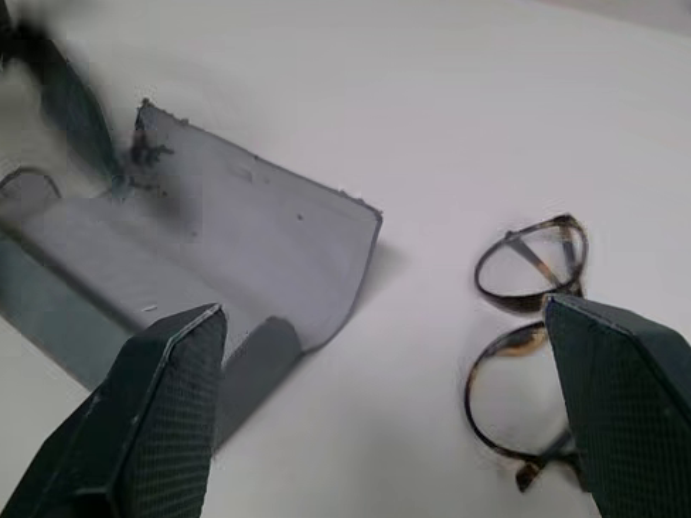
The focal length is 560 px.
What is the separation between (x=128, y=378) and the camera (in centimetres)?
6.8

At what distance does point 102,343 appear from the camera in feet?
0.622

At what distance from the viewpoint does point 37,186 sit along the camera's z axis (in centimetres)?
27.7

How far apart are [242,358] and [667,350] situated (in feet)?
0.458

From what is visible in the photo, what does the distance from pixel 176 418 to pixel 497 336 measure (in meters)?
0.179

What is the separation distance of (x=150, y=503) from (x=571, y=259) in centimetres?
23.9

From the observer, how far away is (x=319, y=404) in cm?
20.2

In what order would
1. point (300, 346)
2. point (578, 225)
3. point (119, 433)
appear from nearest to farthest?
1. point (119, 433)
2. point (300, 346)
3. point (578, 225)

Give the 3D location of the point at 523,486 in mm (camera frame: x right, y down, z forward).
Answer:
(57, 73, 176)

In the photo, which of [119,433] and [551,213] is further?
[551,213]

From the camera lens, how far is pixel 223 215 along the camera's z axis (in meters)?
0.248

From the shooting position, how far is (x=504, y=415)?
7.98 inches

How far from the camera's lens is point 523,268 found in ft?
0.848

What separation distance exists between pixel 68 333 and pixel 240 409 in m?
0.067

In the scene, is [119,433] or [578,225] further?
[578,225]

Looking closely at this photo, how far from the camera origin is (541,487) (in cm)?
18.1

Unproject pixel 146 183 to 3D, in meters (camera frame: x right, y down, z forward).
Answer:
(-0.096, -0.037, 0.269)

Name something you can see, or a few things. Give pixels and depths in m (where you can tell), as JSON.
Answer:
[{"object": "glasses", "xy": [528, 313]}, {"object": "case", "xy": [167, 278], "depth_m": 0.245}]
